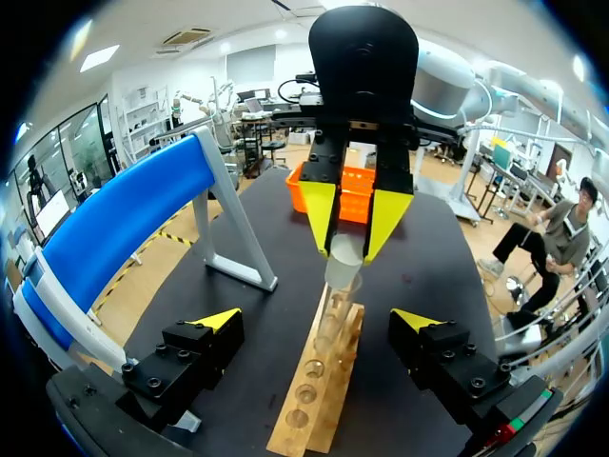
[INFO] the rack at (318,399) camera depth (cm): 15.2
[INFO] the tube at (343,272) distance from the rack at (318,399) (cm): 15.1
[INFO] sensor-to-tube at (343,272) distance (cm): 10.0
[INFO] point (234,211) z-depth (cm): 24.9
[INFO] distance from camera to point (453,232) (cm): 48.9
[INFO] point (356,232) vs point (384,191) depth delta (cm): 37.1
